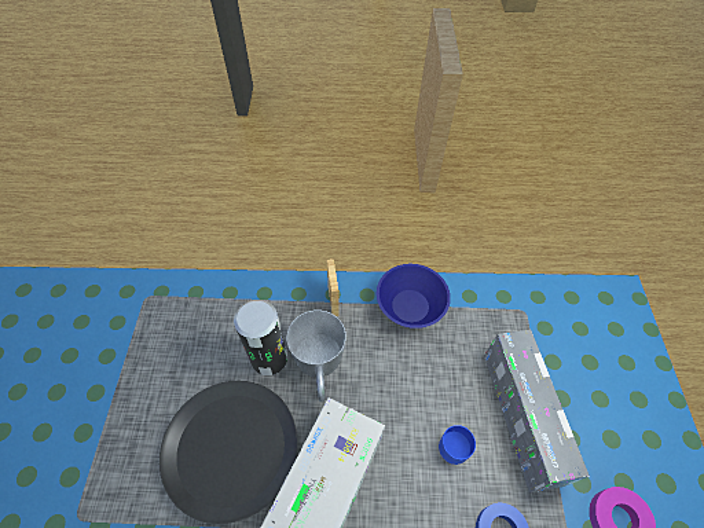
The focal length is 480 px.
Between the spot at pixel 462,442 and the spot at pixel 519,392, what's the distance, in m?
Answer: 0.102 metres.
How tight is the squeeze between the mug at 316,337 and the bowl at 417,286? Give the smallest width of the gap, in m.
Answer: 0.068 metres.
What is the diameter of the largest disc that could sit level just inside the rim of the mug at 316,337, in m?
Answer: 0.077 metres.
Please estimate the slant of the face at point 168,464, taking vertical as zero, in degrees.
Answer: 60 deg.
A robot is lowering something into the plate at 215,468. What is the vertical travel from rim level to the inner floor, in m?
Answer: 0.010 metres.
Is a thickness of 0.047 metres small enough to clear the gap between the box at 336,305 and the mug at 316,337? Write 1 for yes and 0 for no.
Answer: 0
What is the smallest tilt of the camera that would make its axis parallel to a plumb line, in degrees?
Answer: 33 deg.
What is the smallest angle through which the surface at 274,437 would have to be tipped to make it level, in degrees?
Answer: 0 deg.
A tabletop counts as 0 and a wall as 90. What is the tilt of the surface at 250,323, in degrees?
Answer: 0 deg.
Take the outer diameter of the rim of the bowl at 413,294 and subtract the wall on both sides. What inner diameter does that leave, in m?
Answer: 0.102 metres.
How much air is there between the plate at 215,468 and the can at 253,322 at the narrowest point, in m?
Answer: 0.016 metres.
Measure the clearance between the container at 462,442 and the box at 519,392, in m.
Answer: 0.058 metres.
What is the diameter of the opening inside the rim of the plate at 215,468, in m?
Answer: 0.173 metres.
